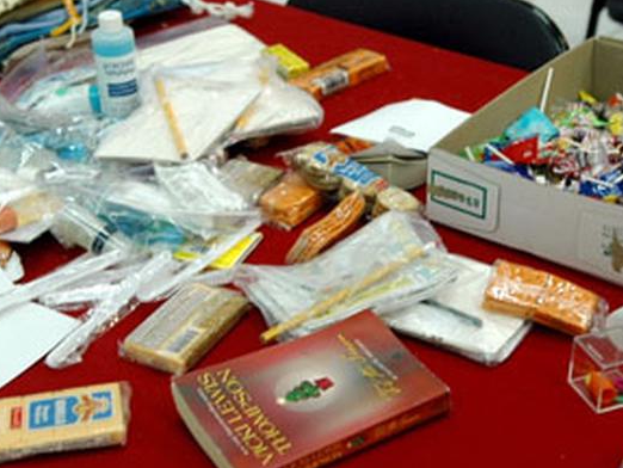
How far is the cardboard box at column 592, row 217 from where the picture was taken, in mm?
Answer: 1197 mm
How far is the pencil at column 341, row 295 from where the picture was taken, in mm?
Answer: 1199 mm
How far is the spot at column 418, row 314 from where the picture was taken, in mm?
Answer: 1183 mm
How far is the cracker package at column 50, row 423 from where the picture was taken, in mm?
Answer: 1098 mm
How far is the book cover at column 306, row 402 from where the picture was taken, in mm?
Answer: 1087 mm
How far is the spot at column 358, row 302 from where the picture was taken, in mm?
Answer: 1186 mm
